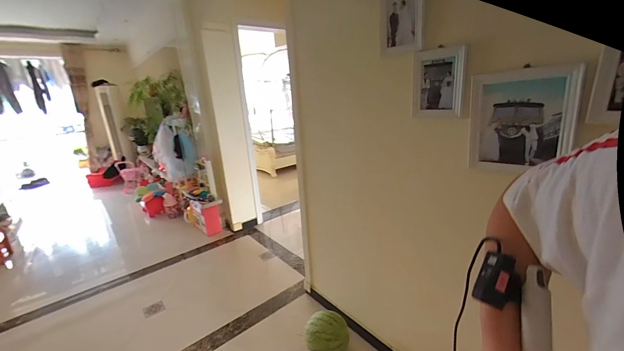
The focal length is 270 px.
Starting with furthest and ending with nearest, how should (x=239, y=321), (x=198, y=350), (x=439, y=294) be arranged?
(x=239, y=321) → (x=198, y=350) → (x=439, y=294)

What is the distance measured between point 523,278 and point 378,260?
1.427 meters

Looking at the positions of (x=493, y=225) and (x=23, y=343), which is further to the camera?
(x=23, y=343)

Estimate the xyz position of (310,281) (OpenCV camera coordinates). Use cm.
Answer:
(-0.9, 76.9, 198.3)

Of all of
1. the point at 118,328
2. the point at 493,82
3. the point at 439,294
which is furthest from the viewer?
the point at 118,328

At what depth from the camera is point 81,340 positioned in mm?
1938

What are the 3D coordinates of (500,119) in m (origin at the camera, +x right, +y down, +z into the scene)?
(0.584, -0.174, 0.847)

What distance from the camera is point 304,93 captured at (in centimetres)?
116.0

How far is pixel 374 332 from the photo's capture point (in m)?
1.624

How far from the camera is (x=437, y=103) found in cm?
101.3

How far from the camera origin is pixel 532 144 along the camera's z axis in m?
0.804

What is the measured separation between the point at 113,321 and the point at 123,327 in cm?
8.7

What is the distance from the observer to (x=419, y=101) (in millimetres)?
1143

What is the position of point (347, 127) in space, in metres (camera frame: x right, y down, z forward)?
(0.187, -0.251, 1.426)

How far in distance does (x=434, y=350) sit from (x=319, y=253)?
86.8cm

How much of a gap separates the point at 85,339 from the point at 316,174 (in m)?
2.037

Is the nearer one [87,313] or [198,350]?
[198,350]

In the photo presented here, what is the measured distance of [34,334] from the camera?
1824mm

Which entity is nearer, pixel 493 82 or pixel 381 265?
pixel 493 82

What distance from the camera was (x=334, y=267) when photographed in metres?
1.882

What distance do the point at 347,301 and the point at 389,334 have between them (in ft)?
1.061

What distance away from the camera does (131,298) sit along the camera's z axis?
2.172 m

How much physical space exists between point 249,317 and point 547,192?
1.940m
